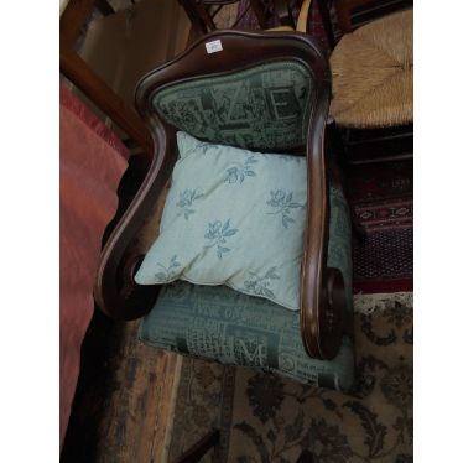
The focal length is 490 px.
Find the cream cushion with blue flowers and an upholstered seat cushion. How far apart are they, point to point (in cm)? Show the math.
Cream cushion with blue flowers: pixel (232, 222), depth ~ 130.1 cm
Upholstered seat cushion: pixel (253, 322), depth ~ 132.0 cm
Gap in the image plane ~ 27.7 cm
Depth gap = 132.0 - 130.1 = 1.9 cm
Straight-line distance = sqrt(gap in the image plane**2 + depth gap**2) = sqrt(27.7**2 + 1.9**2) = 27.8 cm
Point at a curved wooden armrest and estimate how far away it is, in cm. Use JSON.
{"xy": [316, 255], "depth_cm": 113.0}
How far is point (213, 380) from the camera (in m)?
1.86
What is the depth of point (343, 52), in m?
1.79
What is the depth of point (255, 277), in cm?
124.6
